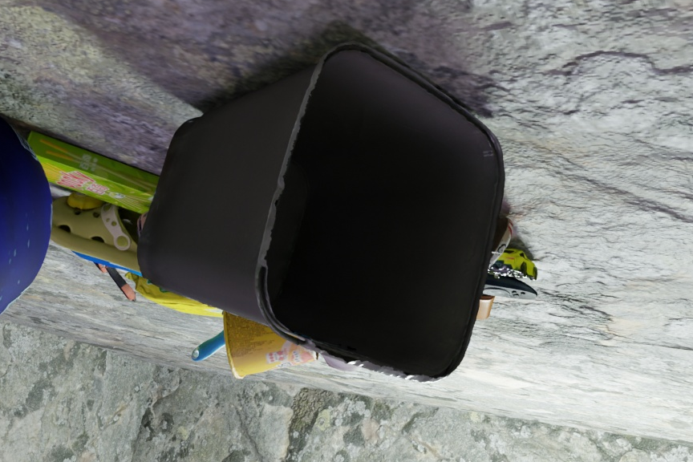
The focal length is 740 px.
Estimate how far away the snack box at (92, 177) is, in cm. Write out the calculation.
Edges: (28, 145), (155, 190)
Physical size: about 14.8 cm
Apparent size = sqrt((155 - 28)^2 + (190 - 145)^2) = 135 px
Depth = focal length * physical size / apparent size = 740 * 14.8 / 135 = 81.1 cm
